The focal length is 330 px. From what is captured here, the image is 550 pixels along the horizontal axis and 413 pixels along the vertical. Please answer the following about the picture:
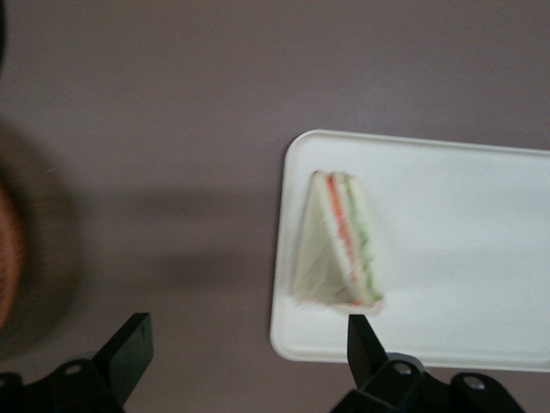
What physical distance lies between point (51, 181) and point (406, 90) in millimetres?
396

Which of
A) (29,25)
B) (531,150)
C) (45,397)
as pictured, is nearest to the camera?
(45,397)

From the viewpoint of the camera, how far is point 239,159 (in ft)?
1.19

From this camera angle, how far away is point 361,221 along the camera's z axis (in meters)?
0.36

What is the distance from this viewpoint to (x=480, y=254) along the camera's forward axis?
0.39 metres

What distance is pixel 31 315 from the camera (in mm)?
381

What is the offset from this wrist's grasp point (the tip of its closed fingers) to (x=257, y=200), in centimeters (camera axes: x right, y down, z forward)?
(-1.0, -6.4, 20.8)

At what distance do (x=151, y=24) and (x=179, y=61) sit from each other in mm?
44

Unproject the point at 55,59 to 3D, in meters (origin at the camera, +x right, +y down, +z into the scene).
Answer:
(-0.227, -0.155, 0.339)

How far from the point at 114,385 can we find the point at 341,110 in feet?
1.06

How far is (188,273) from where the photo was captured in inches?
15.04

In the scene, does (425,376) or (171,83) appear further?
(171,83)

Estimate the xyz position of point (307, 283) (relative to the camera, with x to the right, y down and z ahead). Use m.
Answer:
(0.034, 0.084, 0.385)

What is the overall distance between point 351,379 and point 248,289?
0.17 metres

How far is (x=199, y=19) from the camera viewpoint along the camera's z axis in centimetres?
33.9

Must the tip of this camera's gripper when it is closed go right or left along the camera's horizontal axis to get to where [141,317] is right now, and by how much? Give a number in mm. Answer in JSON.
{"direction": "left", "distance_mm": 45}

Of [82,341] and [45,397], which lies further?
[82,341]

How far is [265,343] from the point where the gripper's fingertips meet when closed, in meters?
0.26

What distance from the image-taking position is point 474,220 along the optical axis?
385mm

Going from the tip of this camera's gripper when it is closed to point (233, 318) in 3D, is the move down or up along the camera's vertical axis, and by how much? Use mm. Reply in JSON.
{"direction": "down", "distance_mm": 75}

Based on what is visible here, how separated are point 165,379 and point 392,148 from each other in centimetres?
38.1

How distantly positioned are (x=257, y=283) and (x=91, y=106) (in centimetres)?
26.2

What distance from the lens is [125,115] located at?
0.35 metres

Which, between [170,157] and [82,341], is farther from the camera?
[82,341]

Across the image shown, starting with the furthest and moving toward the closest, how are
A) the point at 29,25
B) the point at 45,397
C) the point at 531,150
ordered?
the point at 531,150 > the point at 29,25 > the point at 45,397

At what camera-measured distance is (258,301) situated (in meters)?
0.39

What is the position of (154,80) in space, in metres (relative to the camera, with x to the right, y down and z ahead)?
(-0.129, -0.136, 0.347)
